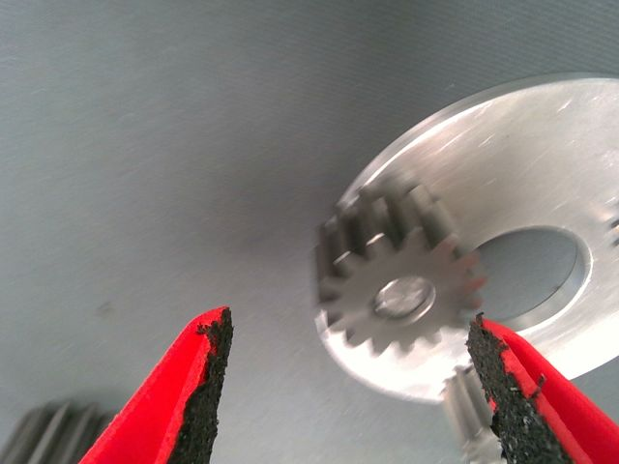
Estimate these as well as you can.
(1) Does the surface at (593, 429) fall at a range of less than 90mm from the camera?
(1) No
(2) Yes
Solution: 2
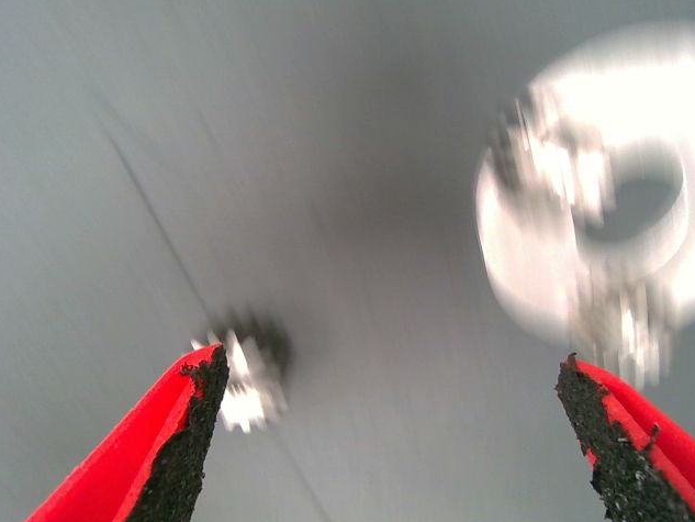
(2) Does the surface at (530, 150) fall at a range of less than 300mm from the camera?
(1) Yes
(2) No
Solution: 1
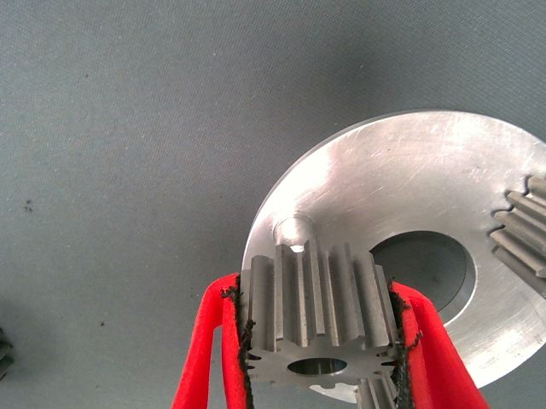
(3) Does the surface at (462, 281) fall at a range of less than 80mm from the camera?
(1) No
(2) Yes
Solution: 1
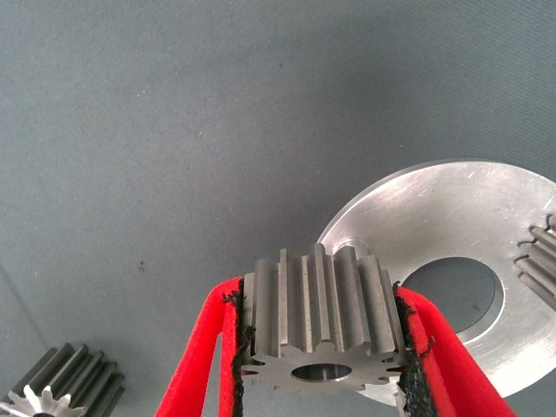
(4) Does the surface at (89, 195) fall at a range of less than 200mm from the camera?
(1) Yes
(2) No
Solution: 1
